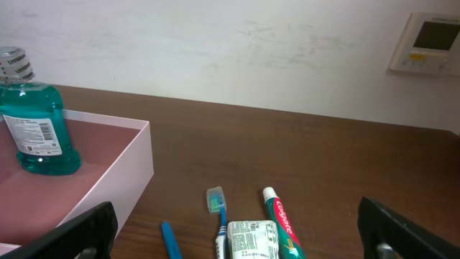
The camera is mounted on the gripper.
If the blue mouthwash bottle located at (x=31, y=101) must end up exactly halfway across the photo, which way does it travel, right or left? right
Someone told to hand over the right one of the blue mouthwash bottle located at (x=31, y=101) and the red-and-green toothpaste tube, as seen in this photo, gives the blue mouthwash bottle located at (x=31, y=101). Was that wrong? yes
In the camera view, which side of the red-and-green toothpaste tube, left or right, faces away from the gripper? right
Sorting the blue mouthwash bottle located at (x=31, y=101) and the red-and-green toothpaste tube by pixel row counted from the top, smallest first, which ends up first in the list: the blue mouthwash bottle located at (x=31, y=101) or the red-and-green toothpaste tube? the blue mouthwash bottle
